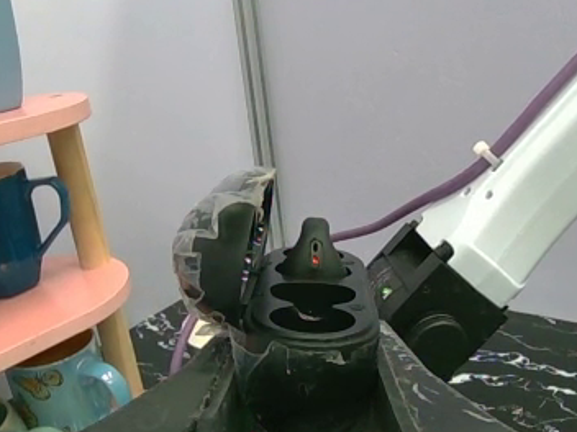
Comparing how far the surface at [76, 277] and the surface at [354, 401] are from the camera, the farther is the surface at [76, 277].
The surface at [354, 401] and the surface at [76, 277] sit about 21.7in from each other.
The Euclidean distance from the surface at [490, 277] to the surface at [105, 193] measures 25.2in.
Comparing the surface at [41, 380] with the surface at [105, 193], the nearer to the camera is the surface at [41, 380].
